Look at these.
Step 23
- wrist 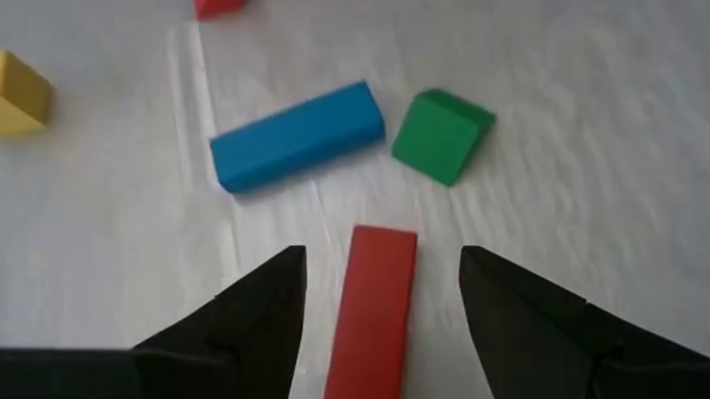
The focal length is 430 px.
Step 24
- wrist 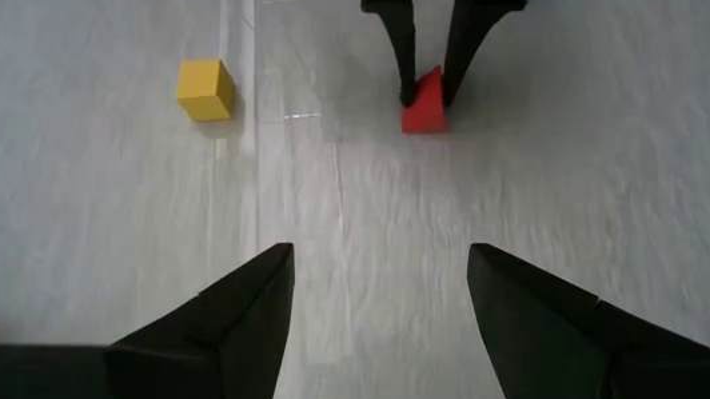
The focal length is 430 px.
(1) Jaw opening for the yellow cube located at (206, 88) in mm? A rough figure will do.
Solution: 40 mm
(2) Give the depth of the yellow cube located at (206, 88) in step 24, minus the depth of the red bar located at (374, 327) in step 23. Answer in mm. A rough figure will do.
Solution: 138 mm
